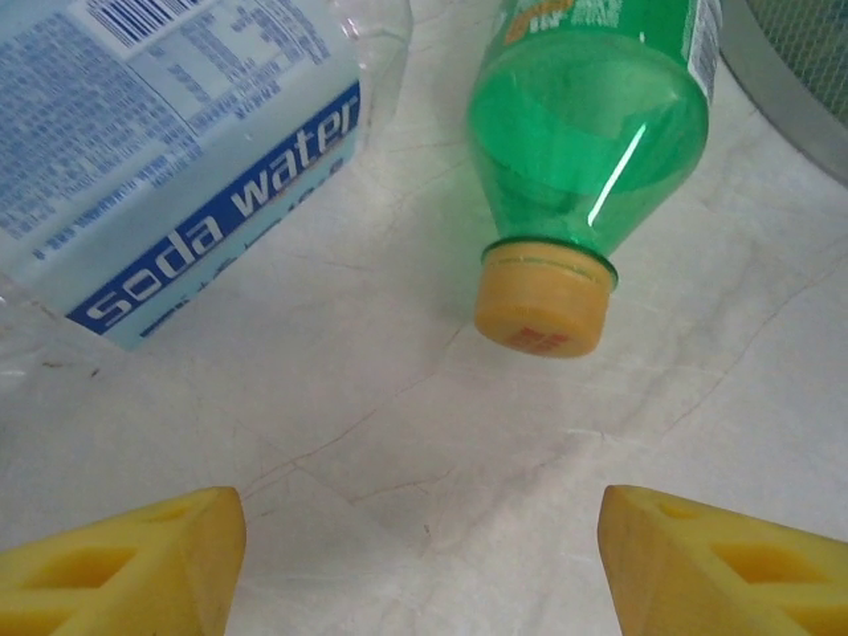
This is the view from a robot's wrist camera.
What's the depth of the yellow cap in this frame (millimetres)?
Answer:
about 111 millimeters
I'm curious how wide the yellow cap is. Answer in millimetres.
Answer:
about 28 millimeters
